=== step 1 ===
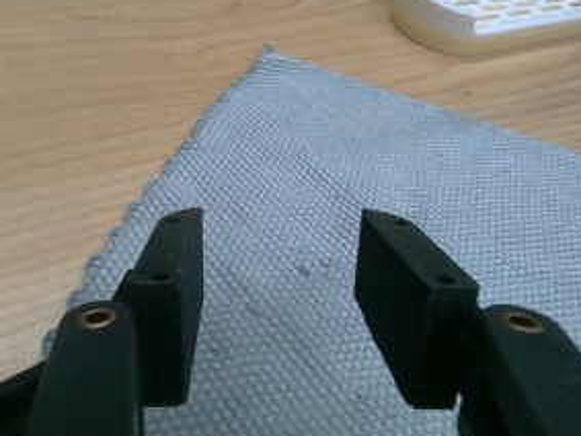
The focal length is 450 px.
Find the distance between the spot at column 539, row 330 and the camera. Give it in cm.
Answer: About 7 centimetres.
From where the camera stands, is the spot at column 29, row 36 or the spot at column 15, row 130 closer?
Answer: The spot at column 15, row 130.
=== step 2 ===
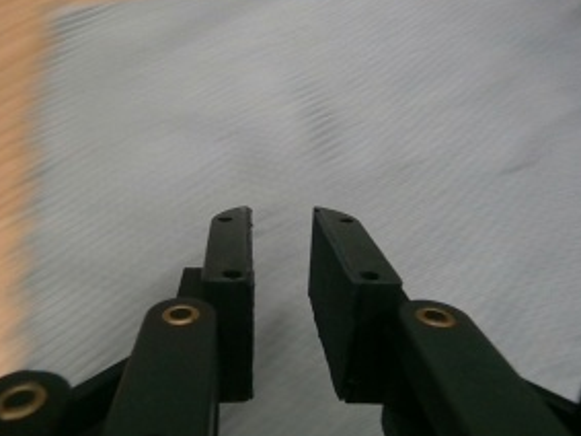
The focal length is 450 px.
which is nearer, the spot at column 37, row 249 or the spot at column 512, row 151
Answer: The spot at column 37, row 249.
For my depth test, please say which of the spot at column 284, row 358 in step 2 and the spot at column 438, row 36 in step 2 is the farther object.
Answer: The spot at column 438, row 36 in step 2.
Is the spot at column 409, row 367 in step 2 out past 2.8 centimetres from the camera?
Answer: Yep.
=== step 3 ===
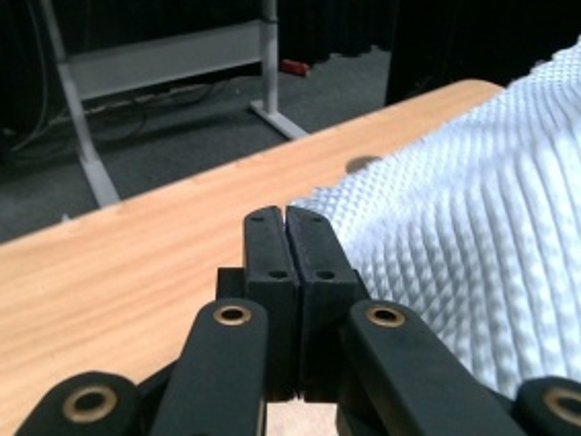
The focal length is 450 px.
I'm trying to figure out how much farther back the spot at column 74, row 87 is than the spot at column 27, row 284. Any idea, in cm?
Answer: About 103 centimetres.
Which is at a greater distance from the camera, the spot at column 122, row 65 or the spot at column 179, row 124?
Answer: The spot at column 179, row 124.
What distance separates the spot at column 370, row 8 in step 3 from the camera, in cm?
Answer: About 228 centimetres.
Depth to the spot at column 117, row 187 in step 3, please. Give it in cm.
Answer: About 142 centimetres.
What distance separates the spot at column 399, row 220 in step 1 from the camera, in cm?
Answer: About 10 centimetres.
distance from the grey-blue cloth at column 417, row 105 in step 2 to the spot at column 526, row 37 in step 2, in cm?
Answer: About 7 centimetres.
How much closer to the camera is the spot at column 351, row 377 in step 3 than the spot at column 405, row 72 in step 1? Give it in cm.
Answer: 19 centimetres.
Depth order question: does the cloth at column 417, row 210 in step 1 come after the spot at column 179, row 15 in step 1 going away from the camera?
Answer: Nope.
